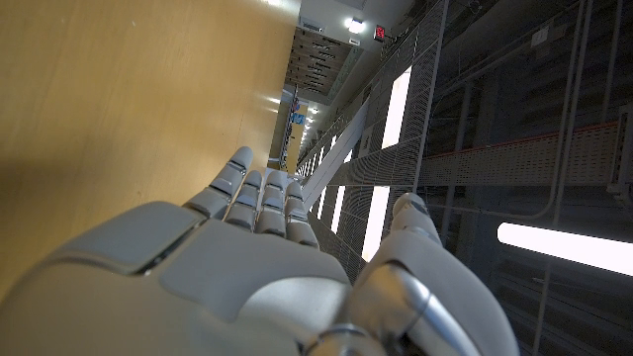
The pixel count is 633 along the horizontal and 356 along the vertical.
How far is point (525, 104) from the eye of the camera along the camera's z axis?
3183 millimetres

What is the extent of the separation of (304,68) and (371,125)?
4136mm

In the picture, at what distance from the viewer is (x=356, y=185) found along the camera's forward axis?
5.38 metres

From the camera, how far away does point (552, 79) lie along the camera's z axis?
9.515 ft

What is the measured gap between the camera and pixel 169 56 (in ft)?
0.67

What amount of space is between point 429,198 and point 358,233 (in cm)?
158.8

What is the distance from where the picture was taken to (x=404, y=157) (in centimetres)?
346.9

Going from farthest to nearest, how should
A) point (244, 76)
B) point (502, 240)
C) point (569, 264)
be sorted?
point (569, 264), point (502, 240), point (244, 76)

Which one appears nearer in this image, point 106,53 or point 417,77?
point 106,53

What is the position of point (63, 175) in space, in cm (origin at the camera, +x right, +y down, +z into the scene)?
(-14.8, -0.4, 13.0)

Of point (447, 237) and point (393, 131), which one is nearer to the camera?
point (447, 237)

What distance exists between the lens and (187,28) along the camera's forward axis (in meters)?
0.22

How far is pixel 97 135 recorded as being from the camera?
14.6 centimetres

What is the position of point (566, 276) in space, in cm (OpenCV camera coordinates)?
(266.1, 90.1, 230.0)

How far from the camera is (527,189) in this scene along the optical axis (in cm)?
256.3

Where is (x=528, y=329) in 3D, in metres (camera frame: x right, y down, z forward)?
(2.552, 1.597, 2.589)

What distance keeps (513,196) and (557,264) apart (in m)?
0.76

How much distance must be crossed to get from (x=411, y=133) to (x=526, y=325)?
264.3cm

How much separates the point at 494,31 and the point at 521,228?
2.81m

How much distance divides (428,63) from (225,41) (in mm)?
3913

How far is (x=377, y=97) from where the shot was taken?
5470 mm

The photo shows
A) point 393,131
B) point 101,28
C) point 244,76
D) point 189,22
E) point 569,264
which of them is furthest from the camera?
point 393,131

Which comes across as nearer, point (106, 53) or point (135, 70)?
point (106, 53)
